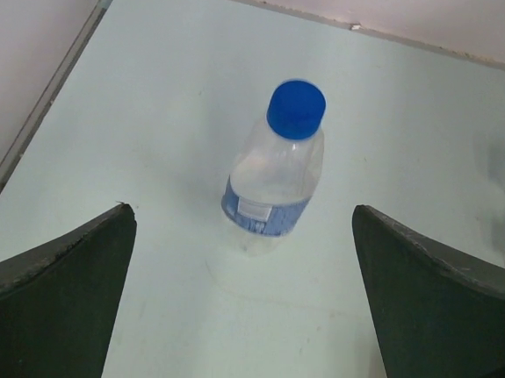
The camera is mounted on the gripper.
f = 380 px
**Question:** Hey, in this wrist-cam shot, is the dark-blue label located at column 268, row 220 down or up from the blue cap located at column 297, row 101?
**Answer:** Down.

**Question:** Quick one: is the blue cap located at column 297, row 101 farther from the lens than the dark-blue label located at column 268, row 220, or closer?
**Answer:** Closer.

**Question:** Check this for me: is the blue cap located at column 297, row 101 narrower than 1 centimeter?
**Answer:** No.

